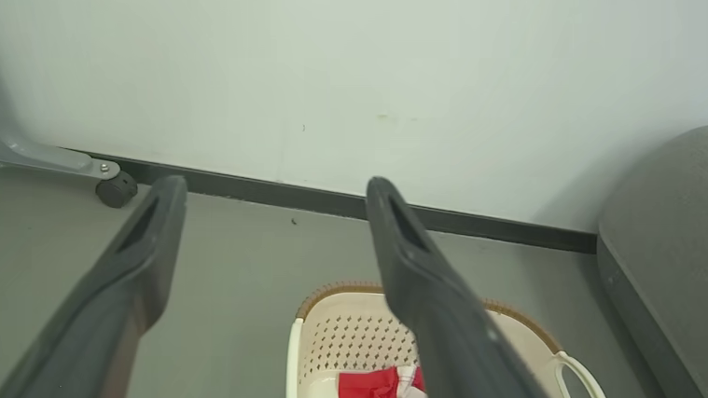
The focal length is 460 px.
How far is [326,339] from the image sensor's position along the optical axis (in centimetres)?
56.0

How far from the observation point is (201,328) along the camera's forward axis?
59.6 centimetres

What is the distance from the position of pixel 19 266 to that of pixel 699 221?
90.5 centimetres

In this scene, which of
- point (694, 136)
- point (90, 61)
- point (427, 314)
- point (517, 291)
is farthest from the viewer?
point (517, 291)

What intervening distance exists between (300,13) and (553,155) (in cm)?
46.0

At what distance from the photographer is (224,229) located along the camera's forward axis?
28.90 inches

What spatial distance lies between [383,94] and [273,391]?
43.8 centimetres

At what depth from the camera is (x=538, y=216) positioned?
2.833 ft

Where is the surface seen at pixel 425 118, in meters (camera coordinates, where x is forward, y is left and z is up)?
(0.720, -0.109, 0.124)

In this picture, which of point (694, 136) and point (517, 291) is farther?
point (517, 291)

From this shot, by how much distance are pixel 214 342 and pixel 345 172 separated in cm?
34.7

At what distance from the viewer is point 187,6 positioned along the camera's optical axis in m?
0.581

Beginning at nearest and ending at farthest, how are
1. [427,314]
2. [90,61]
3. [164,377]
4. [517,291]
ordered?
[427,314] → [164,377] → [90,61] → [517,291]

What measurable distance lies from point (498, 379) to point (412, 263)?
28 mm

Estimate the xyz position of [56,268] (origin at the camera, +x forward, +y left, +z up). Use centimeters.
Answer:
(59.2, 42.4, -10.3)

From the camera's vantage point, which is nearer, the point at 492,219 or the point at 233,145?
the point at 233,145

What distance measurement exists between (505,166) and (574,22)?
0.238 metres

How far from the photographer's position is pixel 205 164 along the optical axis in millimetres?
749

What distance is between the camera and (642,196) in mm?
723

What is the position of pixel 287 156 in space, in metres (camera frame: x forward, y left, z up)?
(0.748, 0.108, 0.071)

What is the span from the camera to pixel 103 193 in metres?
0.687

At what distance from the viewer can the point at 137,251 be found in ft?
0.270

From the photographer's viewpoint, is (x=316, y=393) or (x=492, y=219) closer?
(x=316, y=393)
